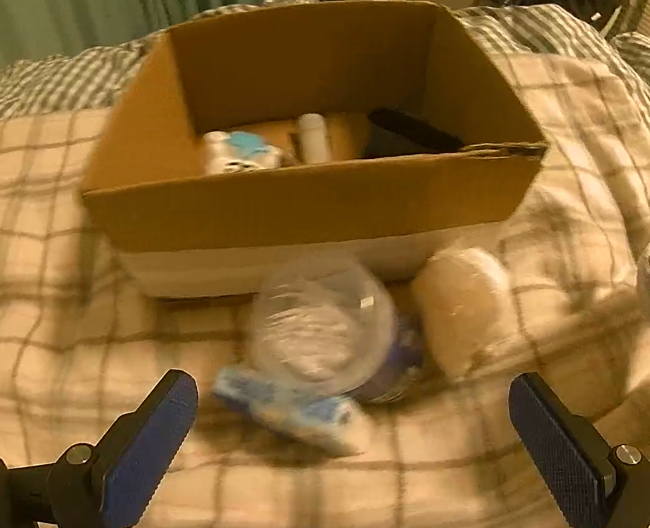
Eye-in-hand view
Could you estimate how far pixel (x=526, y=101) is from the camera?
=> 29.4 cm
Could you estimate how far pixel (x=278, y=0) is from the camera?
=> 129.1 cm
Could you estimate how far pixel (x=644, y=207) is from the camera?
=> 24.0 cm
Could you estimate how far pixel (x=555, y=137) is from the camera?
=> 27.4 cm
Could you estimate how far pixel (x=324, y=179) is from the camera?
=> 14.2 cm
